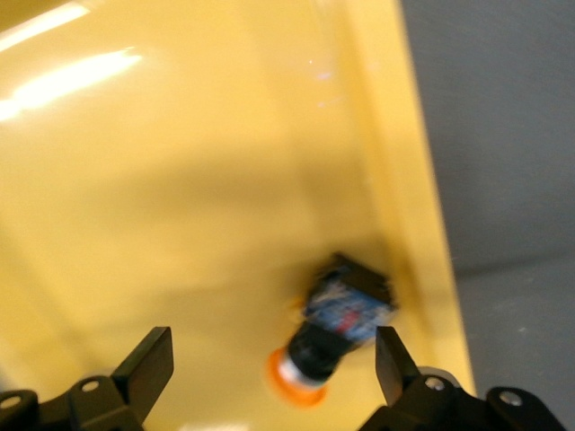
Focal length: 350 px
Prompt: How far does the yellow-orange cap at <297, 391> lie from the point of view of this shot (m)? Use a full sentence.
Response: The yellow-orange cap at <297, 391> is at a depth of 0.181 meters.

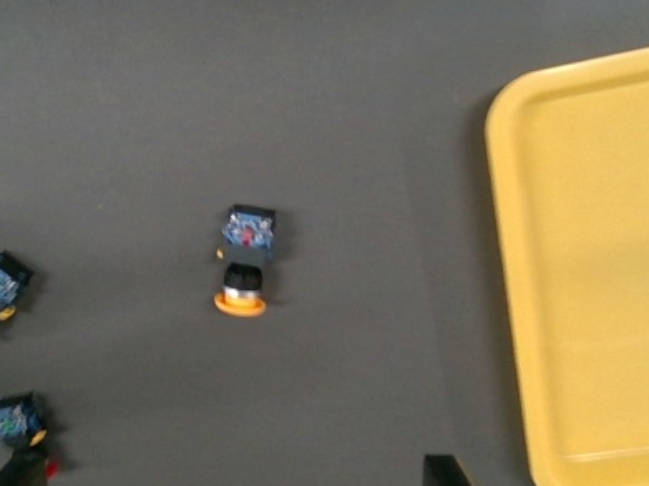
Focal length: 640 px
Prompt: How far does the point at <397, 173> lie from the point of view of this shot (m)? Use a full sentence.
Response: The point at <397, 173> is at a depth of 0.476 meters.

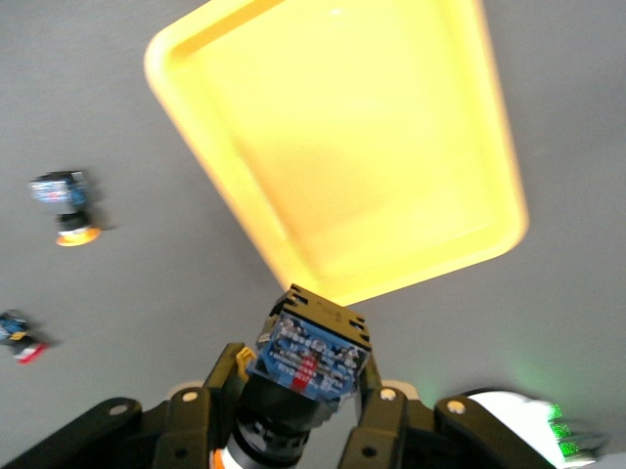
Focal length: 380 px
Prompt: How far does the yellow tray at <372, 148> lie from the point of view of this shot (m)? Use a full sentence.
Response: The yellow tray at <372, 148> is at a depth of 0.378 meters.

